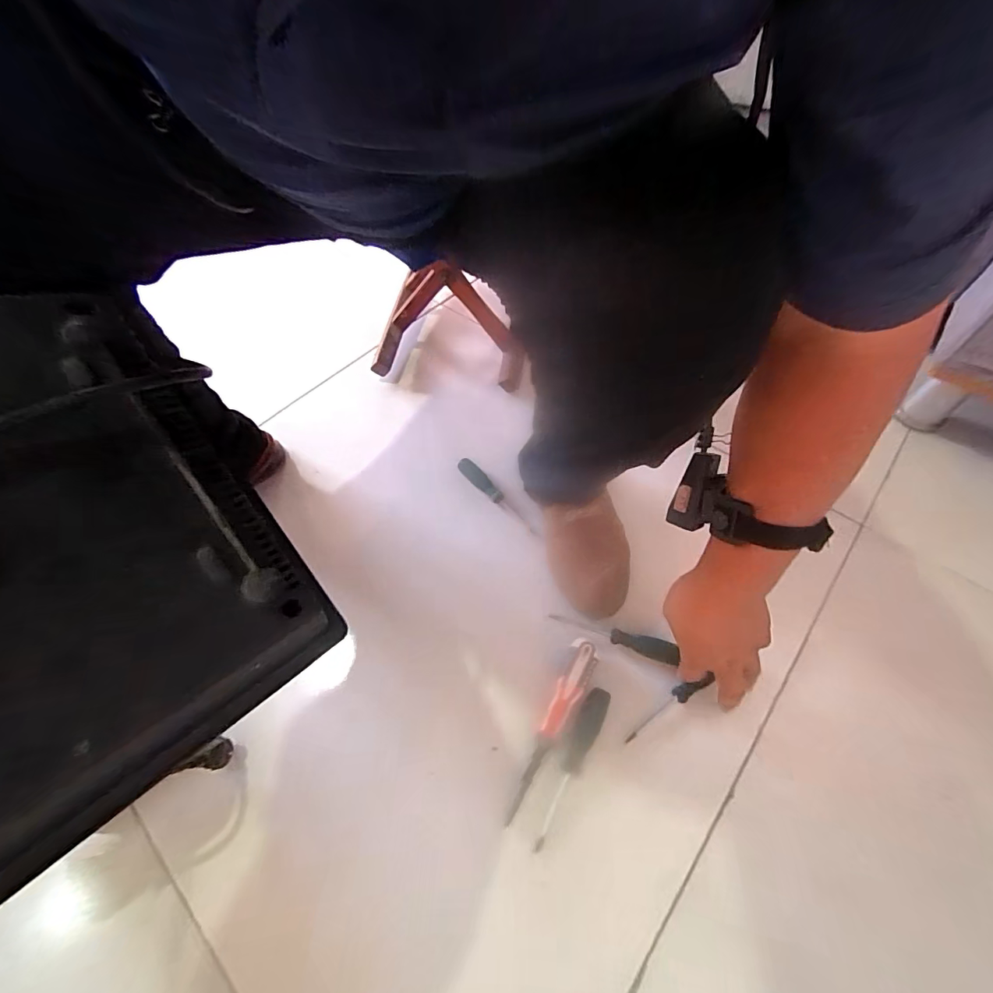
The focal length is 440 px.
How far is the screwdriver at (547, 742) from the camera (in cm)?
45.6
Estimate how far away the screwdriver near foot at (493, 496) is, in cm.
63.1
